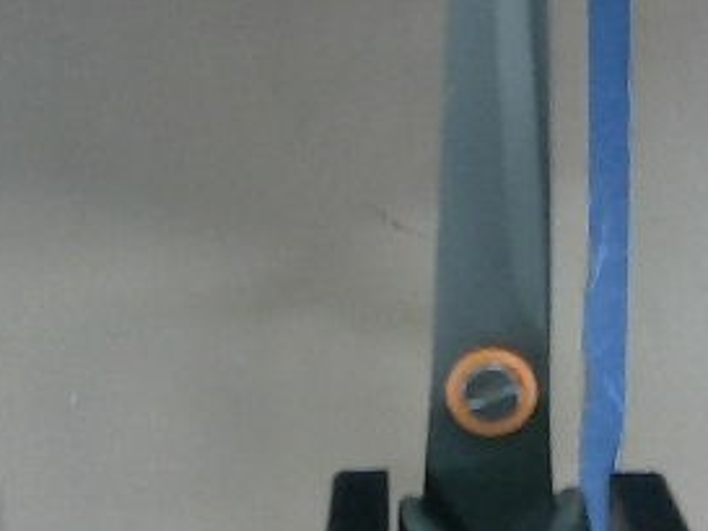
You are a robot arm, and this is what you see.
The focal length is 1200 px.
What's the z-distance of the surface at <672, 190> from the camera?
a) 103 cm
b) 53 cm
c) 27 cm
c
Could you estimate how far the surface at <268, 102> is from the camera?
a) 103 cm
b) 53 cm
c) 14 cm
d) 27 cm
d
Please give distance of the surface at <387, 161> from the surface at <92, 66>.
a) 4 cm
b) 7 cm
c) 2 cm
b
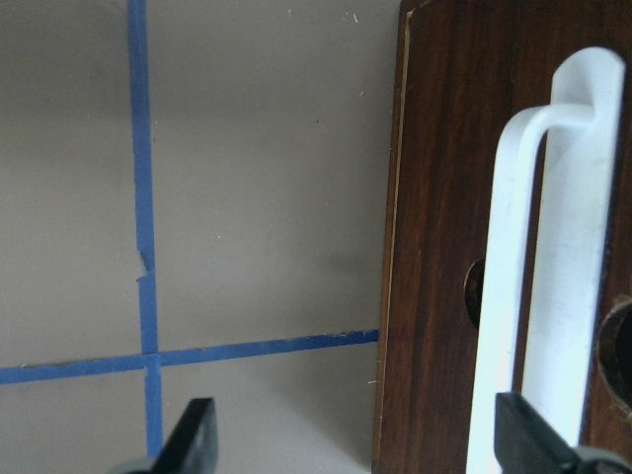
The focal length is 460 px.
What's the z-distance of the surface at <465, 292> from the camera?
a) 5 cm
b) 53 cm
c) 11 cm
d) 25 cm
d
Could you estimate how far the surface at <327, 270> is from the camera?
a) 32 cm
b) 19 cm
a
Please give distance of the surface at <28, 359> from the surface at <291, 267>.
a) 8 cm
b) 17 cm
b
